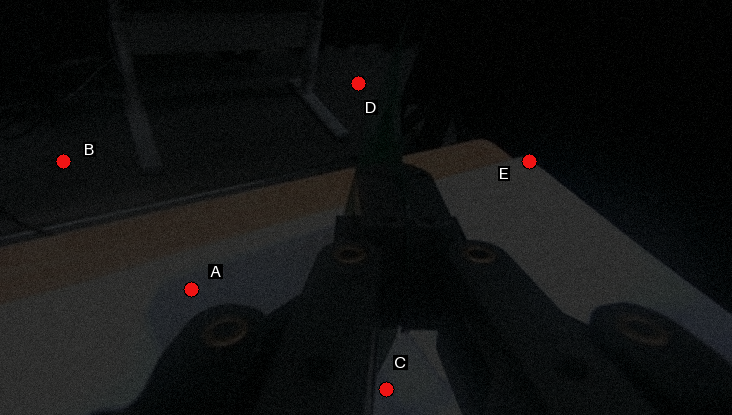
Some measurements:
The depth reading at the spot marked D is 85 inches.
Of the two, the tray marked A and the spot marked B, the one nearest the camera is the tray marked A.
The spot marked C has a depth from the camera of 11 inches.
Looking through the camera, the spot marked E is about 23 inches away.
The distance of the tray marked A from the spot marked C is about 6 inches.
